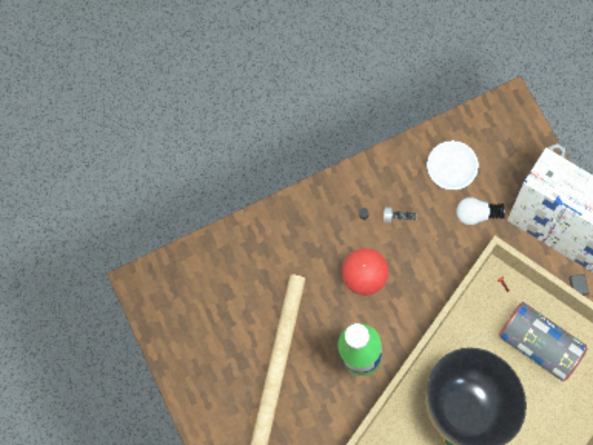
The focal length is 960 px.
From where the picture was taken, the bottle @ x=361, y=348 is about 4.2 feet away.
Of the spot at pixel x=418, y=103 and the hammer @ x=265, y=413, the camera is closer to the hammer @ x=265, y=413.
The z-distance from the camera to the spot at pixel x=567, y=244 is 4.7 feet.
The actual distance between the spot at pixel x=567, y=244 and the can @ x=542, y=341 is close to 0.5 feet.
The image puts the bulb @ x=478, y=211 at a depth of 4.8 feet.
